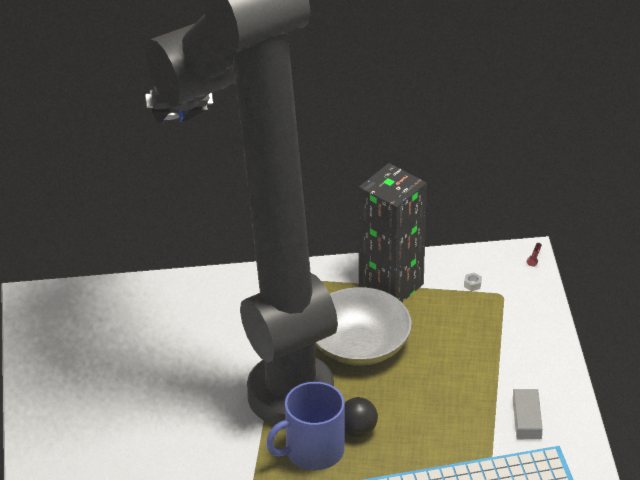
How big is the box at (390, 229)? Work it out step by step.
Real span: about 20.1 cm
Edge pixels: (389, 293), (393, 165)
Span in pixels = sqrt((393 - 389)^2 + (293 - 165)^2) = 128 px
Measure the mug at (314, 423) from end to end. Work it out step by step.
Real span: about 12.2 cm
Edge pixels: (296, 464), (331, 385)
Span in pixels = sqrt((331 - 296)^2 + (464 - 385)^2) = 86 px
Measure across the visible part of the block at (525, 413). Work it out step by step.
Real span: about 3.8 cm
Edge pixels: (514, 415), (540, 412)
Span in pixels = sqrt((540 - 514)^2 + (415 - 412)^2) = 26 px
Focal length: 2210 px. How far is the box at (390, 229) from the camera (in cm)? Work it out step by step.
Distance from the camera = focal length * real span / span in pixels = 2210 * 20.1 / 128 = 347.0 cm
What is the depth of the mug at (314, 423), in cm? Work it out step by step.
Distance from the camera = focal length * real span / span in pixels = 2210 * 12.2 / 86 = 313.5 cm
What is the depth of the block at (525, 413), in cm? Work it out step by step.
Distance from the camera = focal length * real span / span in pixels = 2210 * 3.8 / 26 = 323.0 cm
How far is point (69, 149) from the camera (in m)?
4.815
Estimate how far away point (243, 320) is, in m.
3.156
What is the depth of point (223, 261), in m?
4.540
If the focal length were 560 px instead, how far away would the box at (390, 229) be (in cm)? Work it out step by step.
Distance from the camera = focal length * real span / span in pixels = 560 * 20.1 / 128 = 87.9 cm
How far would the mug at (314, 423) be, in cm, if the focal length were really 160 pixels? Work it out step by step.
Distance from the camera = focal length * real span / span in pixels = 160 * 12.2 / 86 = 22.7 cm
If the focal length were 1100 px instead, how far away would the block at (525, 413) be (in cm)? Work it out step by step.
Distance from the camera = focal length * real span / span in pixels = 1100 * 3.8 / 26 = 160.8 cm
